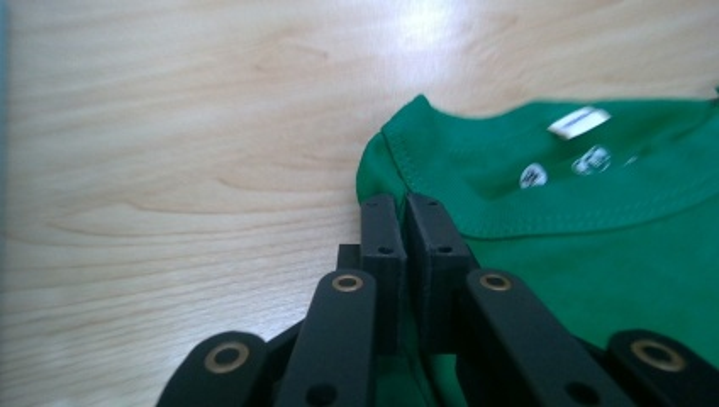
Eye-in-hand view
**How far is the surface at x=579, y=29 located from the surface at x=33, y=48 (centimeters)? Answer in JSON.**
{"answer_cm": 24.4}

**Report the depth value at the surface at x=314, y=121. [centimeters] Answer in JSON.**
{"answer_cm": 14.1}

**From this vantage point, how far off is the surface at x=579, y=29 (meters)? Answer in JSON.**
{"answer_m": 0.179}

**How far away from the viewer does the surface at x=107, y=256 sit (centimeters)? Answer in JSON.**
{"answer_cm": 11.1}

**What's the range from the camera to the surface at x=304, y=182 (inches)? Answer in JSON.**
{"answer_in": 5.0}

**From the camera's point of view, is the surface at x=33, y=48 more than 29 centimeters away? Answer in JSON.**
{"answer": false}

